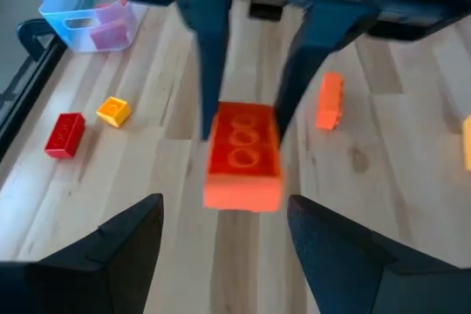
In standard image pixel coordinates, would the check x(the red block @ [64, 139]) > x(the orange block @ [244, 178]) pass?
no
Scanning the photo bottom row first and moving up, which gets encountered earlier, the orange block @ [244, 178] or the yellow-orange block @ [114, 110]?
the orange block
If this camera image were flipped horizontally once, which side of the yellow-orange block @ [114, 110] would the orange block @ [244, 178] be on: left or right?
left
Sweeping upward from the bottom border of the picture, would the yellow-orange block @ [114, 110] be reached before the orange block @ [244, 178]?
no
Pushing the yellow-orange block @ [114, 110] rightward: does that bring it nearer the image centre?
yes
Consider two claims. First: the orange block @ [244, 178] is farther from the lens than the yellow-orange block @ [114, 110]. Second: the yellow-orange block @ [114, 110] is farther from the lens than the orange block @ [244, 178]. Which one is correct, the second claim or the first claim?
the second claim
